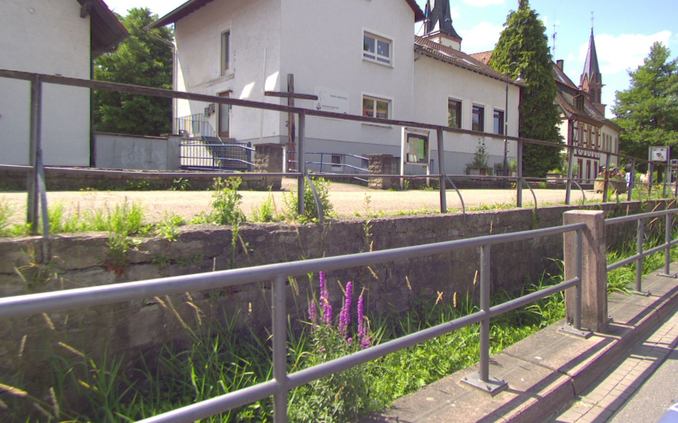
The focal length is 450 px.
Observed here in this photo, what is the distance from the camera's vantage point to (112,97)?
3004 centimetres

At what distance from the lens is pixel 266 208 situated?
4.65 metres

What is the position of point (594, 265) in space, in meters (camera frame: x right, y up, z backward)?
(3.73, -0.75, -6.85)

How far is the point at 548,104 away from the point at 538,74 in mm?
2160

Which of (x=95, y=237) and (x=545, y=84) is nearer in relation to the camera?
(x=95, y=237)

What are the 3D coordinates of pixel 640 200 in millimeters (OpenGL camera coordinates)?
(6791, 257, -10552)

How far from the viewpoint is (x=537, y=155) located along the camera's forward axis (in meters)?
31.0

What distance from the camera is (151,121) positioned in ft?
103

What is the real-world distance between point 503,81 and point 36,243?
3024 centimetres

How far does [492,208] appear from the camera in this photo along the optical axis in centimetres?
585

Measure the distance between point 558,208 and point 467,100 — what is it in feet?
65.8

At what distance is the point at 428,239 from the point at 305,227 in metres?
1.59

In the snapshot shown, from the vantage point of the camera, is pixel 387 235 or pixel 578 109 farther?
pixel 578 109

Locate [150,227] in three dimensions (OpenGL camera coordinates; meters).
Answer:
(-1.32, -0.10, -3.12)

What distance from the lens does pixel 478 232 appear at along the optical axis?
542 cm

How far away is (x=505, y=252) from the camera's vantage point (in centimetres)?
594

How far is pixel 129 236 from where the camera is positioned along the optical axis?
2.92m

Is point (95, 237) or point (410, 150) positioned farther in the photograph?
point (410, 150)

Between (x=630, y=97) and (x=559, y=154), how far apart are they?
2661cm

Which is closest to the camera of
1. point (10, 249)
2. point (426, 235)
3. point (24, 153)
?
point (10, 249)

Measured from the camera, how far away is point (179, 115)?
73.5ft

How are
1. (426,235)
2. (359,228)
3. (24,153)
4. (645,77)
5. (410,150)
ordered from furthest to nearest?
1. (645,77)
2. (410,150)
3. (24,153)
4. (426,235)
5. (359,228)

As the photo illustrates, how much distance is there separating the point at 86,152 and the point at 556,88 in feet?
95.8
